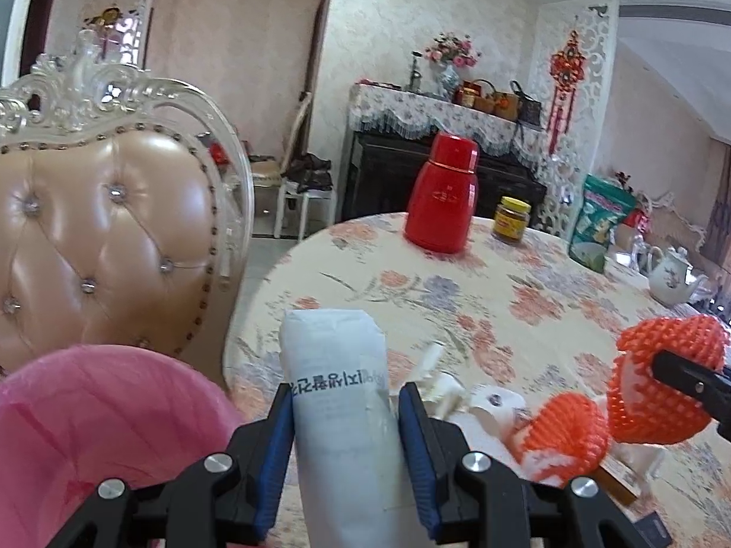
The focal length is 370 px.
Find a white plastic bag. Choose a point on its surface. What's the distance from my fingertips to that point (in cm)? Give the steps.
Where the fingertips would meet: at (347, 400), depth: about 13.1 cm
White plastic bag: at (361, 515), depth: about 9.0 cm
Ahead = object depth - fingertip depth = 9.0 - 13.1 = -4.1 cm
Right of the fingertips: about 0.4 cm
Down from the fingertips: about 2.4 cm
Straight-line distance = sqrt(ahead^2 + right^2 + down^2) = sqrt((-4.1)^2 + 0.4^2 + 2.4^2) = 4.8 cm
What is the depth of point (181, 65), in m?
2.97
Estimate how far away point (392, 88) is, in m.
2.19
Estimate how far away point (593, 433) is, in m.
0.23
